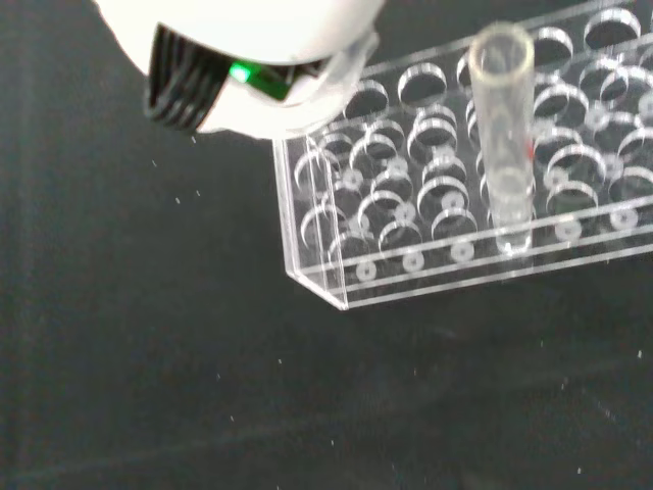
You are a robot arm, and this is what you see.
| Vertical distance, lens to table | 296 mm. |
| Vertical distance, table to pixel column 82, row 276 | 0 mm. |
